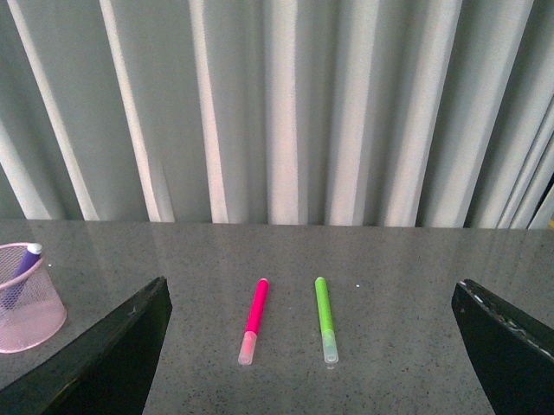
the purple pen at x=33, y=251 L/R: left
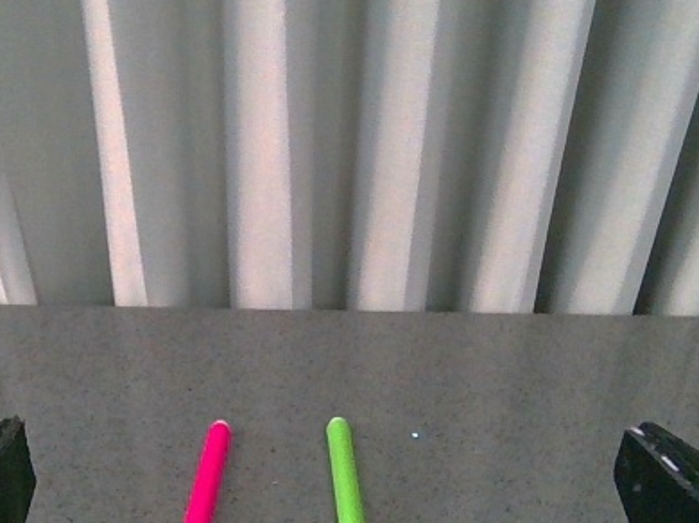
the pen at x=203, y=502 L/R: left
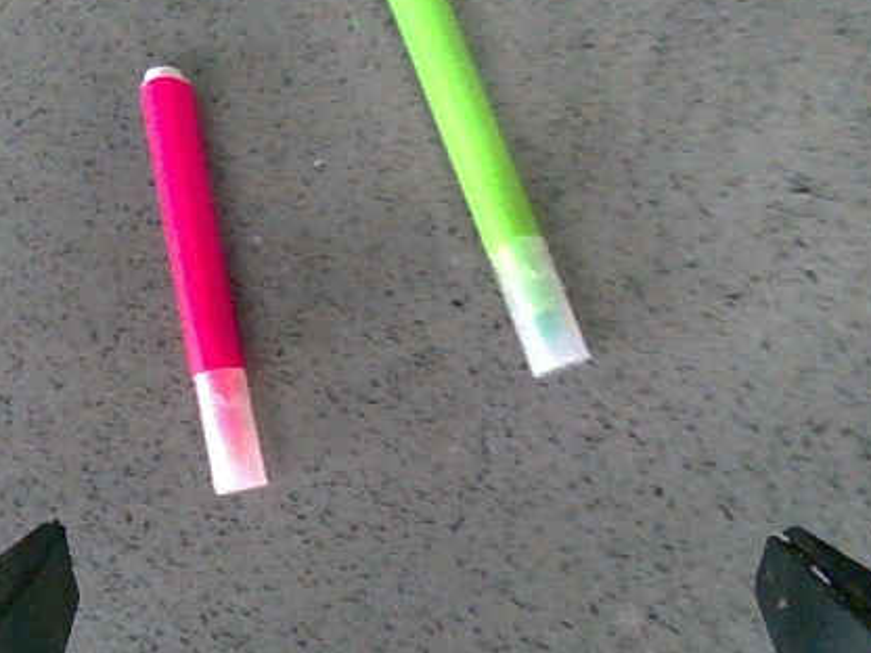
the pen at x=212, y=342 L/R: left
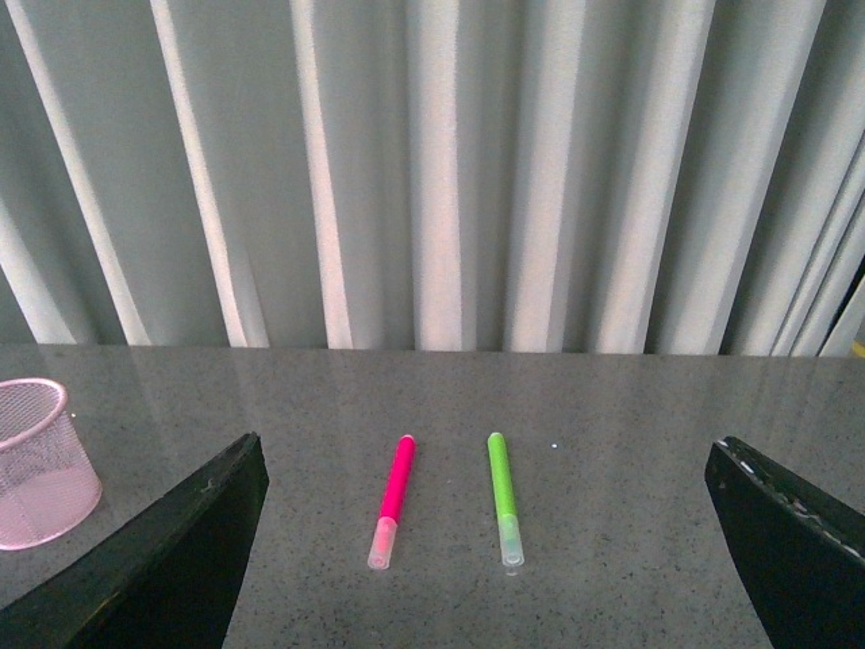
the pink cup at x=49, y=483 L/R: left
